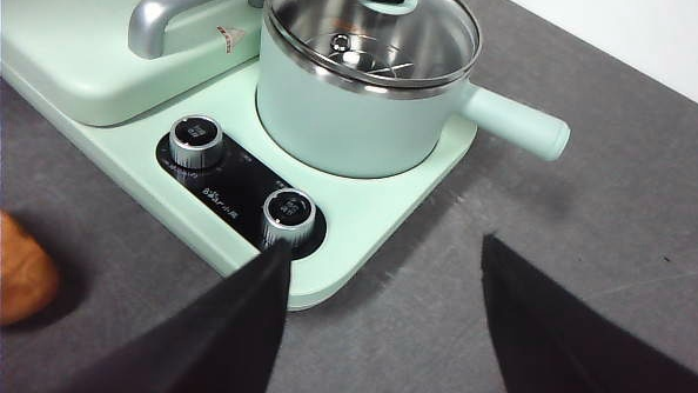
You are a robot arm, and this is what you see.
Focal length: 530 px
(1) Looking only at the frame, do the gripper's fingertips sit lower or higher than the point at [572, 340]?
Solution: Higher.
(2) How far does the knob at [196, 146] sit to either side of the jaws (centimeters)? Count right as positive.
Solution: -12.4
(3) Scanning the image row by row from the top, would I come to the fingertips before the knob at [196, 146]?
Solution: No.
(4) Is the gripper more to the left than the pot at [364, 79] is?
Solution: No.
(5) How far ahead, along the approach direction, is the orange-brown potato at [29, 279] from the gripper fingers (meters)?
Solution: 0.147
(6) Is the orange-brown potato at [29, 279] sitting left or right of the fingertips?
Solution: left
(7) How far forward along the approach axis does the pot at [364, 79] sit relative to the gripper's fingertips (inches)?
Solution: 8.3
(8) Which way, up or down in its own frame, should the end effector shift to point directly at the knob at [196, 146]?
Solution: down
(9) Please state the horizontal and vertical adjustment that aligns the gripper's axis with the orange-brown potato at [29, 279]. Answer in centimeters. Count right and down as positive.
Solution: (-20.3, 11.8)
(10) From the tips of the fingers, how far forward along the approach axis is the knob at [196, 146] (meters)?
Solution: 0.215
